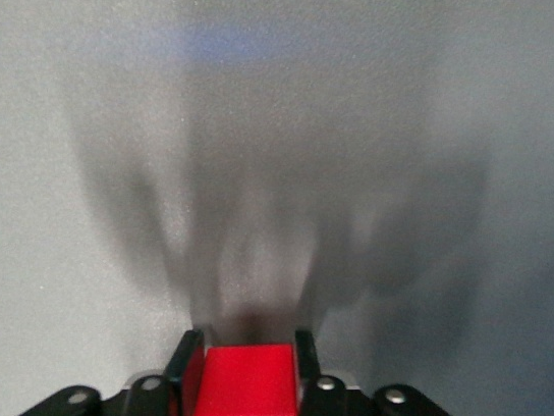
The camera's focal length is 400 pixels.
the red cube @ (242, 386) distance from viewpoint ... 132 mm
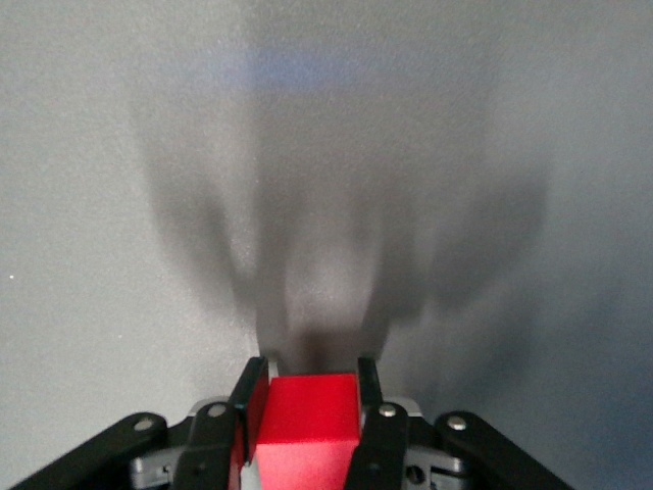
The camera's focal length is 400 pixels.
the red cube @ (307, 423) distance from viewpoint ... 133 mm
